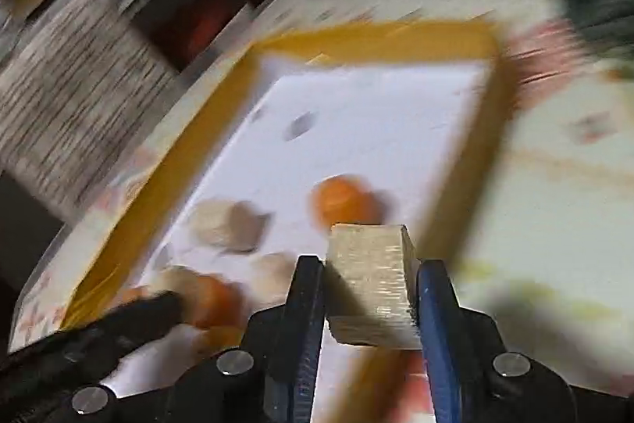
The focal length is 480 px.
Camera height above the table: 21 centimetres
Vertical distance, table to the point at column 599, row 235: 0 centimetres
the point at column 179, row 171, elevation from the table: 2 centimetres
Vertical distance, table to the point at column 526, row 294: 0 centimetres
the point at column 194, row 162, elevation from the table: 2 centimetres
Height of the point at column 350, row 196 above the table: 3 centimetres
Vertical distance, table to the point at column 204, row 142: 2 centimetres
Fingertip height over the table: 10 centimetres
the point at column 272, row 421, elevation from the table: 14 centimetres
